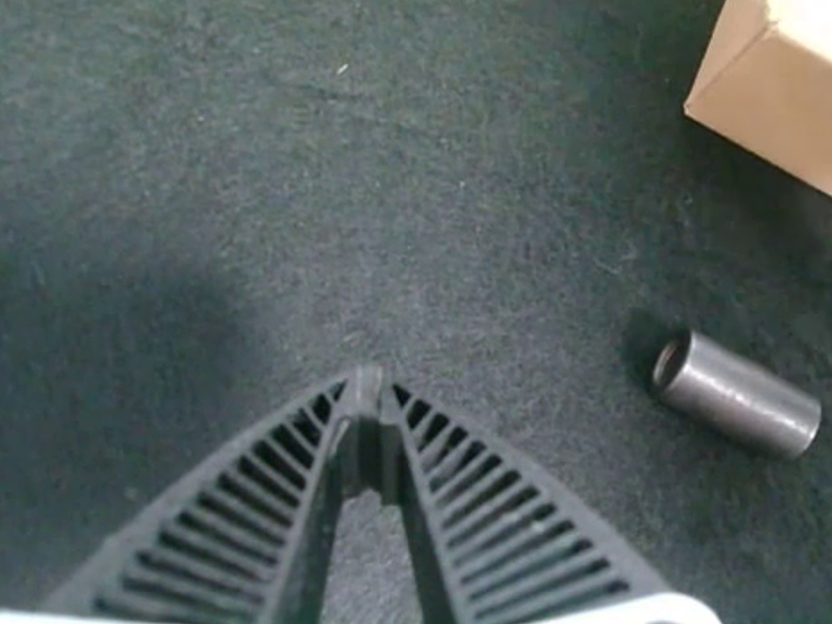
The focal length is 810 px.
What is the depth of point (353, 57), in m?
0.191
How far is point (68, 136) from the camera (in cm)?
16.8
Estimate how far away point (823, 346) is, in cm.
19.1
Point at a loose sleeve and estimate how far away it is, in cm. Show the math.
Position in the image: (736, 396)
Edges: (718, 429), (755, 362)
Span in pixels = √((755 - 718)² + (429 - 362)²) = 77 px
Actual span ≈ 1.6 cm
Depth = focal length · actual span / span in pixels = 810 · 1.6 / 77 = 16.8 cm
